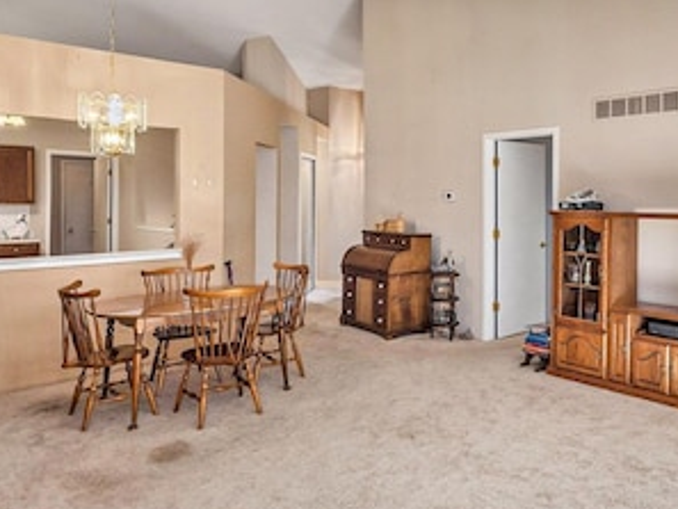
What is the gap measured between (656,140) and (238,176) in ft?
13.1

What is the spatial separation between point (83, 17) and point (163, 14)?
0.78m

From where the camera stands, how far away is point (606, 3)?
5019mm

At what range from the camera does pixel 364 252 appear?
22.9ft

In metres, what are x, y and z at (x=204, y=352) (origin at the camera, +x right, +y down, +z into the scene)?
(-0.84, 0.62, 4.73)

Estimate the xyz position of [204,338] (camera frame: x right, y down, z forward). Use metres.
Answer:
(-0.86, 0.54, 4.82)

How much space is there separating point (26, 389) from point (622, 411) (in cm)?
433

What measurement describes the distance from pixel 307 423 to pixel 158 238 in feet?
15.2

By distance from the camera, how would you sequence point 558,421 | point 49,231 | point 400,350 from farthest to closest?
point 49,231 → point 400,350 → point 558,421

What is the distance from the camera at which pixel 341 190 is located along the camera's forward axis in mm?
10535

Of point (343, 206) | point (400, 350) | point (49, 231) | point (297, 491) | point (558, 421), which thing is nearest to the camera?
point (297, 491)

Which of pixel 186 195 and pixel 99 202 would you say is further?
pixel 99 202

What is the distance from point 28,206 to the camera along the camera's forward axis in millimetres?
8603

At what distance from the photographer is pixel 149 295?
16.6ft

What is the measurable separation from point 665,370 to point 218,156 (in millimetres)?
4264

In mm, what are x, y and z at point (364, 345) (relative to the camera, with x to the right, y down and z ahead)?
(274, 834, 6444)

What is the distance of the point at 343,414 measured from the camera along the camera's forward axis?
4581mm

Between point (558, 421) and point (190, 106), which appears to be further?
point (190, 106)

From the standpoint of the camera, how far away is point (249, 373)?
475 centimetres

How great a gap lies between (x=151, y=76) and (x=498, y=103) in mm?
3059

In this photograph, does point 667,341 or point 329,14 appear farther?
point 329,14

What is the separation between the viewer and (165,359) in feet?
17.6

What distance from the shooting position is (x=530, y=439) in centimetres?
393
